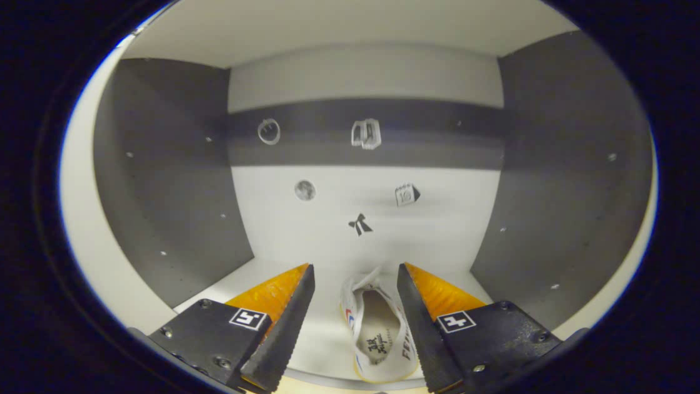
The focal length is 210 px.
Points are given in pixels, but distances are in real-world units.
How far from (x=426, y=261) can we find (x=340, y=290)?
17.8 centimetres

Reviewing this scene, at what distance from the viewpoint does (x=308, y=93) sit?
0.915ft

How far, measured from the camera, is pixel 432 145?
279 millimetres

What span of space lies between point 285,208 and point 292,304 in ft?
0.950

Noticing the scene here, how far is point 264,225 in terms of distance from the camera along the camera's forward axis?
39.1 centimetres

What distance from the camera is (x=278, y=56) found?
0.254 meters

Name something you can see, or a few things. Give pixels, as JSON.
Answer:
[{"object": "shelf", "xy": [235, 292]}]

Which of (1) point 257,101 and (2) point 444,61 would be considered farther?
(1) point 257,101

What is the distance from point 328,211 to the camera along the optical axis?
1.156 feet

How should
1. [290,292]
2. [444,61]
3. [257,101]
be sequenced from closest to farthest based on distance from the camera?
[290,292] < [444,61] < [257,101]

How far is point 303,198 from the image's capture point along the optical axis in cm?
35.1

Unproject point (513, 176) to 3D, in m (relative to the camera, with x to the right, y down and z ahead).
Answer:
(0.252, -0.034, 0.232)

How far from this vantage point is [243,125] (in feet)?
1.033

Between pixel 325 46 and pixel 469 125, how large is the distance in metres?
0.273

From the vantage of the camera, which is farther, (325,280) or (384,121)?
(325,280)

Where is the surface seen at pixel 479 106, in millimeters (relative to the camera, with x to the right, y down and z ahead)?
(204, -161, 237)

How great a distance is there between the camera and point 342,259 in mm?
389

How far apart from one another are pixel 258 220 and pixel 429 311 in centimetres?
38.4
